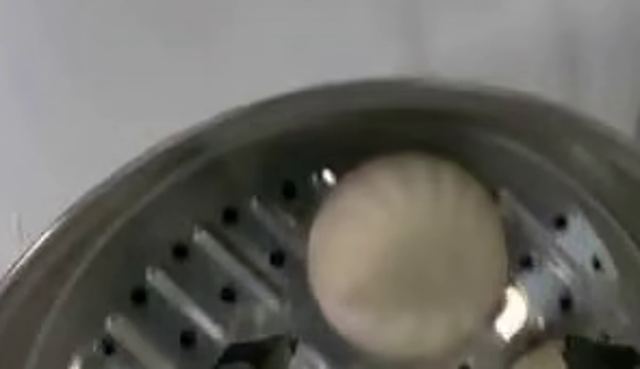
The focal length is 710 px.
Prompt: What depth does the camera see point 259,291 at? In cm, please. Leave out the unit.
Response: 28.1

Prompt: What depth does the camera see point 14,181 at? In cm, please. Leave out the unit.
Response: 41.6

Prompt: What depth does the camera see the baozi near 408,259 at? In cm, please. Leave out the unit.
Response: 24.5

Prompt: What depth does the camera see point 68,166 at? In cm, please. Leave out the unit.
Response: 41.8

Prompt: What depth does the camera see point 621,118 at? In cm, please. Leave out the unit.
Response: 44.2

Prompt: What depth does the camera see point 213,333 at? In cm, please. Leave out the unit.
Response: 28.1

